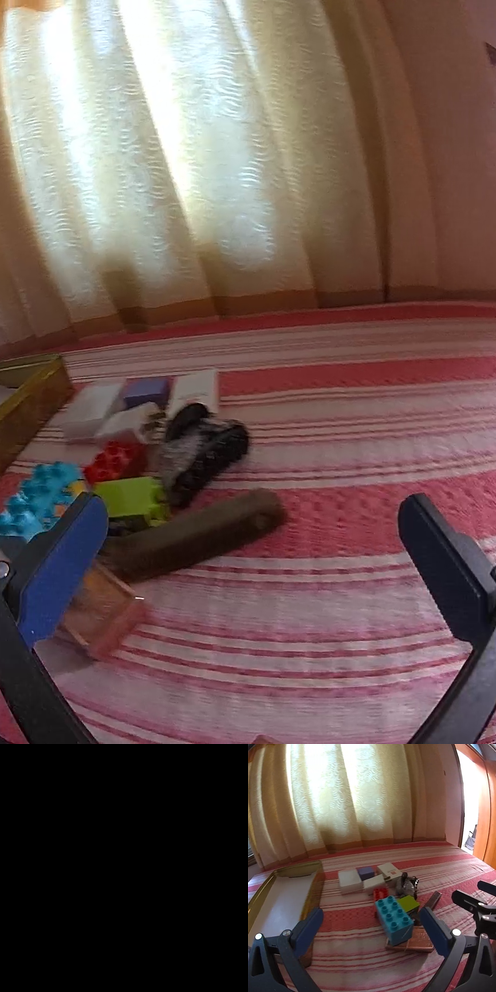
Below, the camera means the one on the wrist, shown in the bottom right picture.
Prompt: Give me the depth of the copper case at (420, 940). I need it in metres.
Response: 0.133

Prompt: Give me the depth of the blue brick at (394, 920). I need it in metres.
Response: 0.132

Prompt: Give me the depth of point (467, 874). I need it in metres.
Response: 0.290

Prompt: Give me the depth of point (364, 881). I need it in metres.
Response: 0.265

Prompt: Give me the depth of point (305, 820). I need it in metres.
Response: 0.379

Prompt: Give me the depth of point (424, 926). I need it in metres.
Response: 0.091

